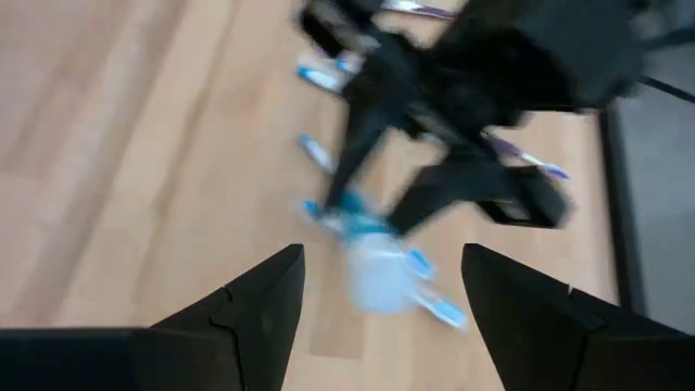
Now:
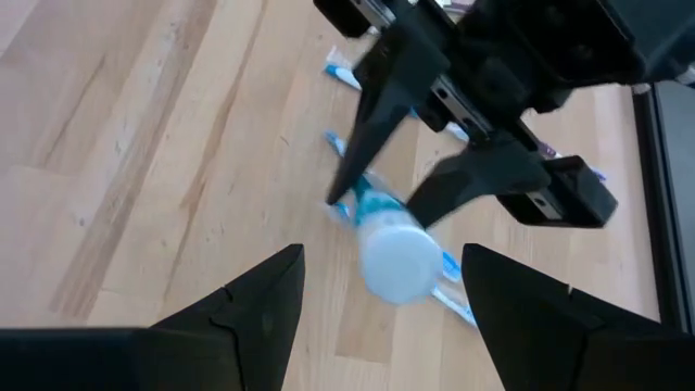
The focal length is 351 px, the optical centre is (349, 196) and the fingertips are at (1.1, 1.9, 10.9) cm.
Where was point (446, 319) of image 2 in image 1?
[419, 315]
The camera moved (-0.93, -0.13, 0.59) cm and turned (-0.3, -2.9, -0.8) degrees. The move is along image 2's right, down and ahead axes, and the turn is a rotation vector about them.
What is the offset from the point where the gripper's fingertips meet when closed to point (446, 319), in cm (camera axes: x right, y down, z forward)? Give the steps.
In image 1: (419, 315)
Lens distortion: small, but the point shifts too little to triangulate reliably
Depth by eye ~ 31.4 cm
Right of the camera ~ 8.8 cm
Down from the camera ~ 11.1 cm
Offset = (right, down, depth) - fingertips = (8.8, 11.1, 31.4) - (1.1, 1.9, 10.9) = (7.7, 9.2, 20.5) cm
Between the fingers? no
